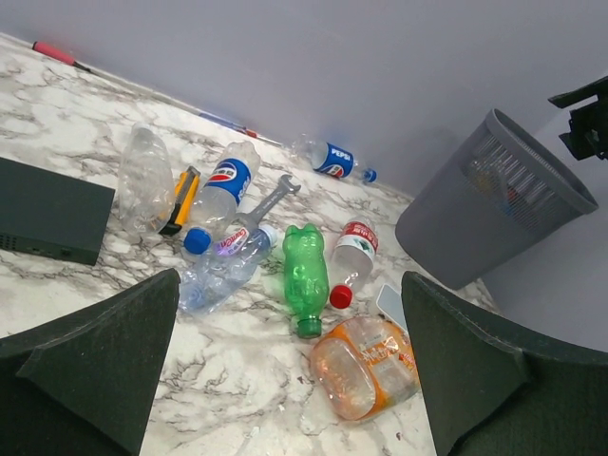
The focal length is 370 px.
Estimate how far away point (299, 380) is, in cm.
45.0
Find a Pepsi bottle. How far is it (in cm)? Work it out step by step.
Pixel: (216, 203)
Edge pixels: (201, 187), (237, 206)
Span in pixels = √((237 − 201)² + (206 − 187)²) = 41 px
Real span ≈ 5.6 cm
Distance = focal length × real span ÷ span in pixels = 370 × 5.6 ÷ 41 = 50.5 cm
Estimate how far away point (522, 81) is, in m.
0.808
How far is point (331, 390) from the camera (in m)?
0.446
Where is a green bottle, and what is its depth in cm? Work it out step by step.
Pixel: (307, 284)
Edge pixels: (301, 229), (311, 337)
Span in pixels = √((311 − 301)² + (337 − 229)²) = 108 px
Real span ≈ 15.4 cm
Distance = focal length × real span ÷ span in pixels = 370 × 15.4 ÷ 108 = 52.8 cm
